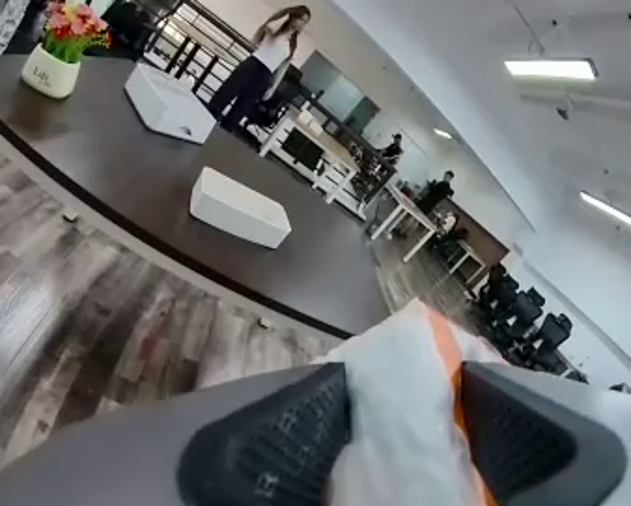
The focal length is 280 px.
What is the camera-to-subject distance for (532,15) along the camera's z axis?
1.884 metres

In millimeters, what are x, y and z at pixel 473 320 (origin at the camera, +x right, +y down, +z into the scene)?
(2468, 1143, 3990)

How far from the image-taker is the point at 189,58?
256.7 cm

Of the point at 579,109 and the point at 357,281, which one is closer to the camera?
the point at 357,281

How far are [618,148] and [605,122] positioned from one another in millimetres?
466

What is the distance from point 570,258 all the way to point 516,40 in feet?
12.940

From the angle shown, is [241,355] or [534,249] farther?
[534,249]

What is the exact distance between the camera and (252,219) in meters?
0.598

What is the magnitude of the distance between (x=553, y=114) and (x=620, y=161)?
4.120 ft

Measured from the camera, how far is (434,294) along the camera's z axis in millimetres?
3780

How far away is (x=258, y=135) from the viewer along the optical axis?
3.700 metres

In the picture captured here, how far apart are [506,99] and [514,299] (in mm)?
3244

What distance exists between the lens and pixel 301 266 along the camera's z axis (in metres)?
0.692

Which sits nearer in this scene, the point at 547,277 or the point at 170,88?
the point at 170,88

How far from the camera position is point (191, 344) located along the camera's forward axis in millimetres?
1184

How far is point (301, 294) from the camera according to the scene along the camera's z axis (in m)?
0.598

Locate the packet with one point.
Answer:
(400, 462)

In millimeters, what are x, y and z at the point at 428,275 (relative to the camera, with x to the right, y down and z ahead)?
(1879, 404, 4484)
